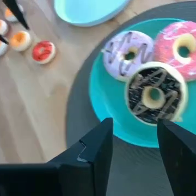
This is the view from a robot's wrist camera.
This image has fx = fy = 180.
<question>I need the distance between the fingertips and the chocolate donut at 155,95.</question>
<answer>12.5 cm</answer>
